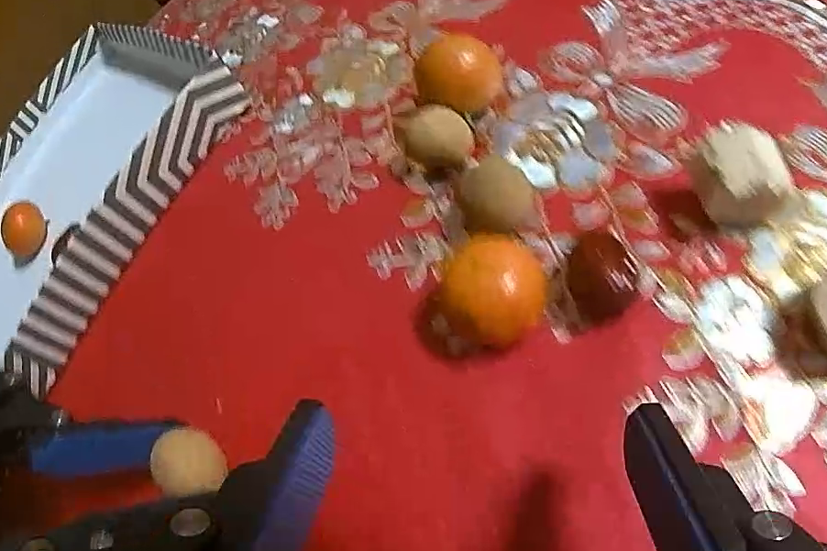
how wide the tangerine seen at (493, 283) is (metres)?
approximately 0.032 m
